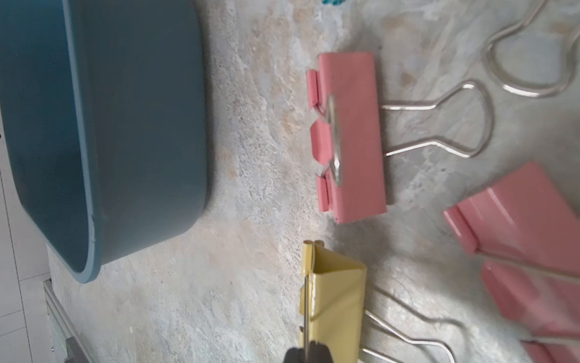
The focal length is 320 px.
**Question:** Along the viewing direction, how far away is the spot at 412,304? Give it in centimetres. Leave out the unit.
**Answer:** 11.5

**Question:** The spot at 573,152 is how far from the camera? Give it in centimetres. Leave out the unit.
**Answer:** 7.7

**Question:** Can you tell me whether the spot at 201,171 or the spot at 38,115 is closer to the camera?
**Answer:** spot at 201,171

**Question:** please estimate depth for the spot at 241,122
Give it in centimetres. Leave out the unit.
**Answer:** 17.0

